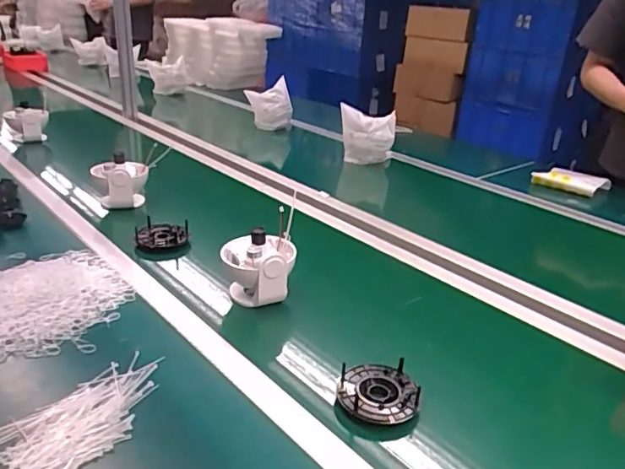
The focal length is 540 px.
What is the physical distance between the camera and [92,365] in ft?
2.30

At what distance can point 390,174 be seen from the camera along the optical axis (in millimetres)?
1674

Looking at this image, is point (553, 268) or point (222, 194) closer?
point (222, 194)

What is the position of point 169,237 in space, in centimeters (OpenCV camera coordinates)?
(-27.6, 0.6, 103.3)

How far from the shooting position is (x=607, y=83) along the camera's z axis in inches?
54.21

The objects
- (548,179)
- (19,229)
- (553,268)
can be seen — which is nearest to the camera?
(19,229)

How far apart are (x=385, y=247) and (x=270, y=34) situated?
6.401 feet

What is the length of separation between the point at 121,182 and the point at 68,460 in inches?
27.84

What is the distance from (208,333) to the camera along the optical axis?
2.683 ft

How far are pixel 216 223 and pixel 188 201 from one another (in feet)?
0.28

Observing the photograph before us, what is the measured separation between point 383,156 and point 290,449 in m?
1.12

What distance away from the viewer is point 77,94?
89.89 inches

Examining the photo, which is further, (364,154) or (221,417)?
(364,154)

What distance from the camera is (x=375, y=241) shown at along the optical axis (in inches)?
45.30

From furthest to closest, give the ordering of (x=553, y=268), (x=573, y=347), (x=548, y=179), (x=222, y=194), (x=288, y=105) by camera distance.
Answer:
(x=288, y=105)
(x=553, y=268)
(x=548, y=179)
(x=222, y=194)
(x=573, y=347)

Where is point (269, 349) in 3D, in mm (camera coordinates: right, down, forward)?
(-68, 185, 858)

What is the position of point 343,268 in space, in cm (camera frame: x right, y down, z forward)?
(5.5, 6.1, 94.9)

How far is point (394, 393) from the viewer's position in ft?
2.17

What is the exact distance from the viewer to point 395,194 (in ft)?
5.70

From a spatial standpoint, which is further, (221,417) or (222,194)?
(222,194)

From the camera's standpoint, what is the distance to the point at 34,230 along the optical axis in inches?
41.10

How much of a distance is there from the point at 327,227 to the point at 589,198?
76.4cm

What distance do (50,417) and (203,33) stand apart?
7.796 ft
